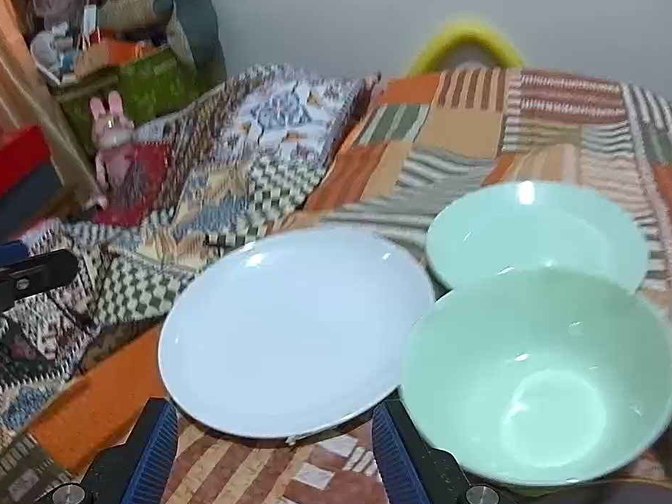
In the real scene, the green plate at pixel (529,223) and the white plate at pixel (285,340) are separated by 23.0 centimetres, point to point.
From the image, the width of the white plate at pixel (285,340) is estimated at 19.4 centimetres.
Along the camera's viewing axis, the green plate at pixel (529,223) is 32.9 centimetres out.
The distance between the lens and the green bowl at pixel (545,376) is 22.3 centimetres.
